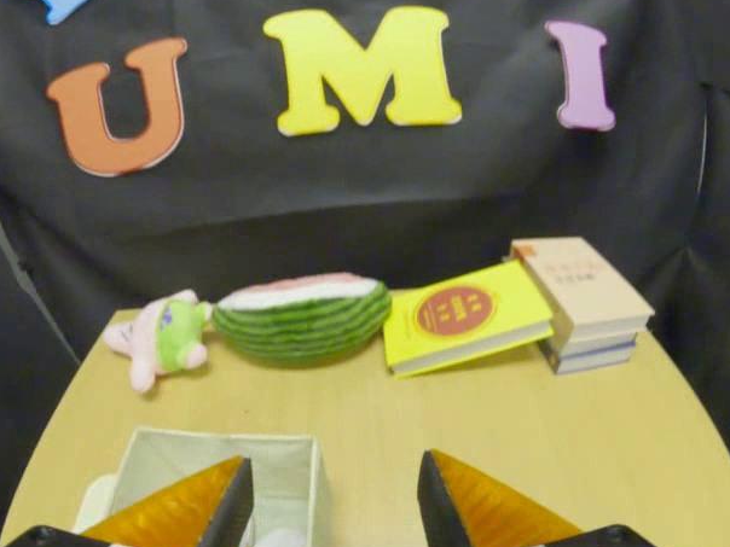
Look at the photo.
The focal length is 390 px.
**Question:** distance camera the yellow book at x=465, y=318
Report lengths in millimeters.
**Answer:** 586mm

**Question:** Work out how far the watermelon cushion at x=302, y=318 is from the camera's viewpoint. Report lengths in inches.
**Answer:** 22.5in

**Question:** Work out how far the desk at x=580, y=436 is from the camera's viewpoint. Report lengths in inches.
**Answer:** 16.3in

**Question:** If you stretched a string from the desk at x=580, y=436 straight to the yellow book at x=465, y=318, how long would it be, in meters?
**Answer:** 0.275m

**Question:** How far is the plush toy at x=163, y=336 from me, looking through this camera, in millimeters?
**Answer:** 541mm

